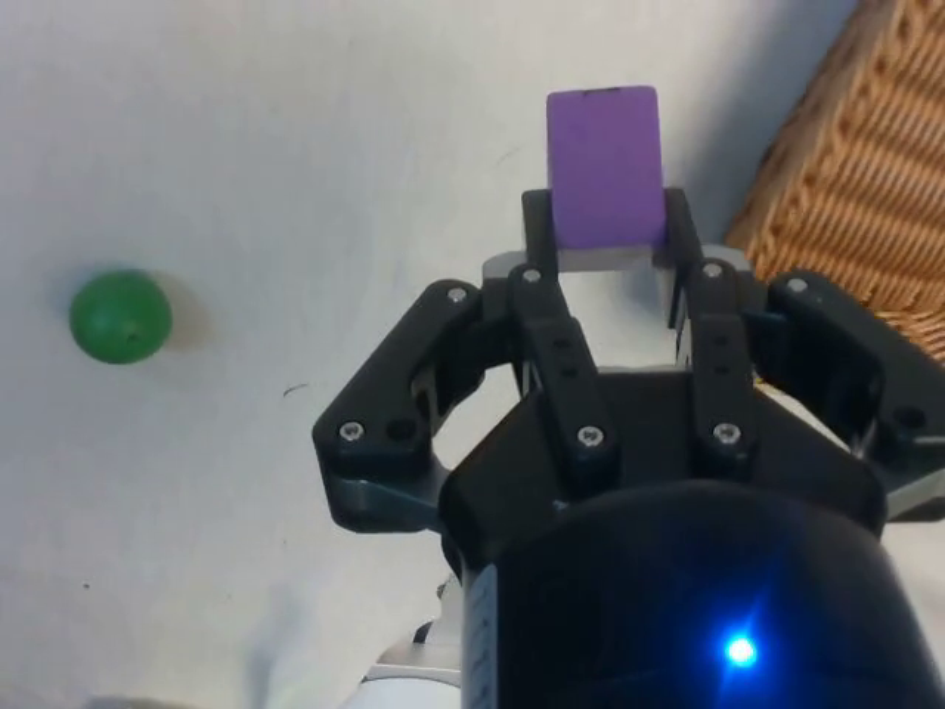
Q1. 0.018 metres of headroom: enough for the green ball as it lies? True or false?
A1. false

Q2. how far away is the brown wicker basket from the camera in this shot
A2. 0.411 metres

